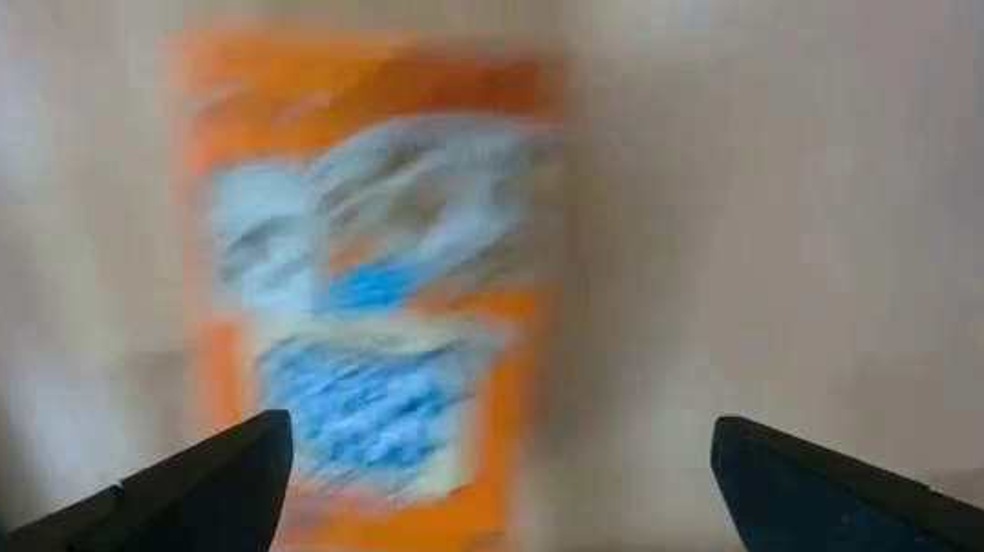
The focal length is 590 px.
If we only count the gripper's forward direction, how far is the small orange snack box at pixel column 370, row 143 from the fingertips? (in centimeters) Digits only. 2.2
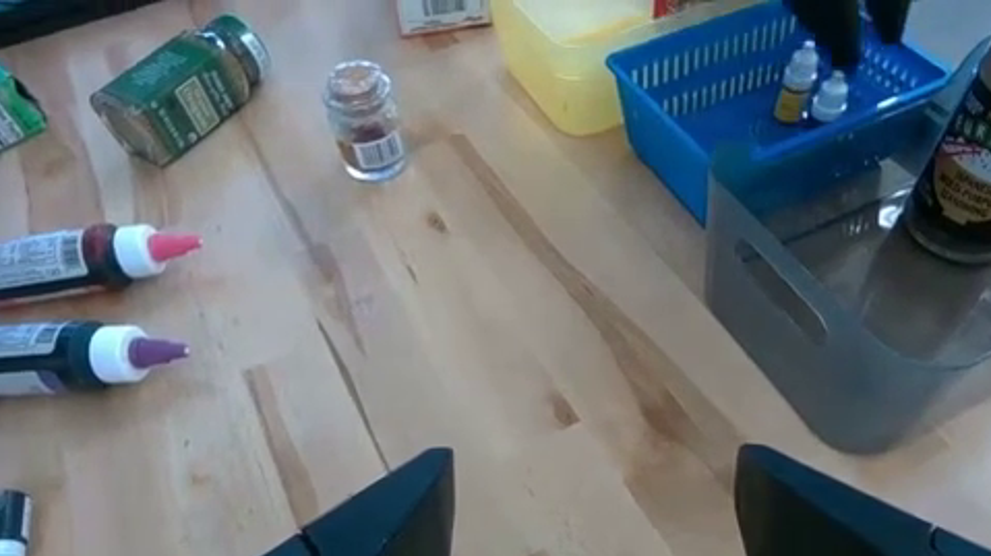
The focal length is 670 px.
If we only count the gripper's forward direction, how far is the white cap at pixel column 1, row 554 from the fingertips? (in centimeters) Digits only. 13.1
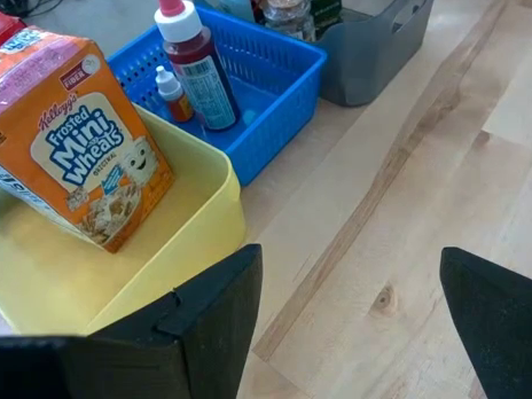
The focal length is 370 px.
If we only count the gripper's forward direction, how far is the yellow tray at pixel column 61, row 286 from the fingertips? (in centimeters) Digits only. 11.4
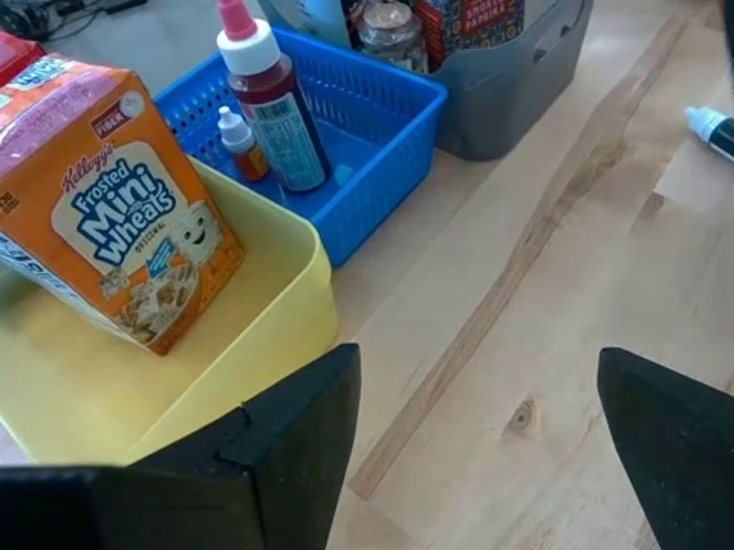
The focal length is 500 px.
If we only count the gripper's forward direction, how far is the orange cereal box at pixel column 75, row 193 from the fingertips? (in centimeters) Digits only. 8.6
